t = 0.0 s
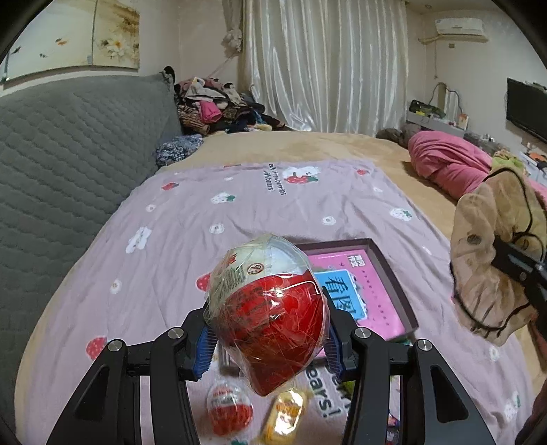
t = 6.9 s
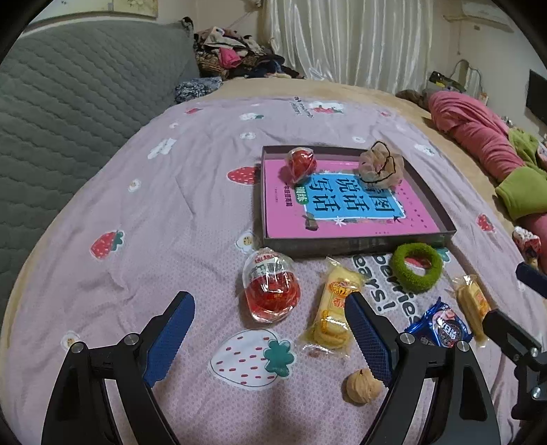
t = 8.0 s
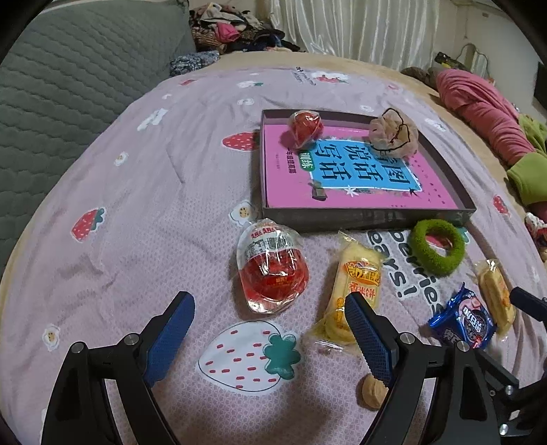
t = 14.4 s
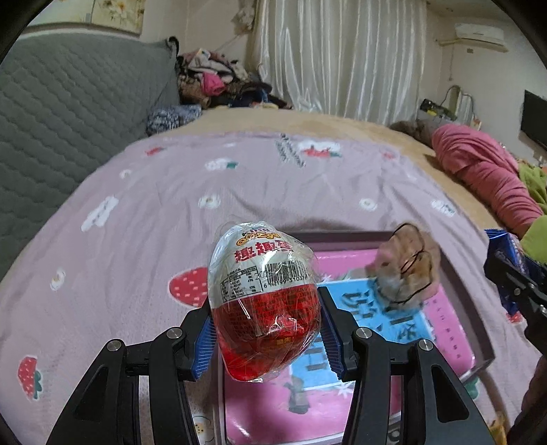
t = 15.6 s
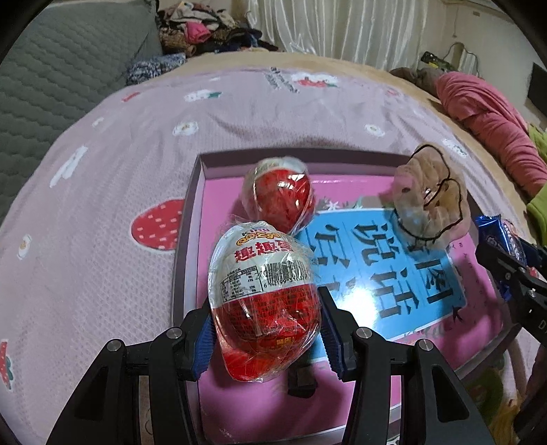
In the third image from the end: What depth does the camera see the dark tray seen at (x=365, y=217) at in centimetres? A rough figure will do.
It's 21cm away.
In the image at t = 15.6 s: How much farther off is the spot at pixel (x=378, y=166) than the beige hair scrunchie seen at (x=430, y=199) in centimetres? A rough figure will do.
Just about 5cm.
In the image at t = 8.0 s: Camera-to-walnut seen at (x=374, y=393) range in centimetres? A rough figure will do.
10cm, roughly.
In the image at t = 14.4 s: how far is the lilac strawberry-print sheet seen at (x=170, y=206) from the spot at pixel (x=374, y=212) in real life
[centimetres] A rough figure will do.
About 34cm apart.
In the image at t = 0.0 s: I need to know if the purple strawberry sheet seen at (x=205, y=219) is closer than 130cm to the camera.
Yes
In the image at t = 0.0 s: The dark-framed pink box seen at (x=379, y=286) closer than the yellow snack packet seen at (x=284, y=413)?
No
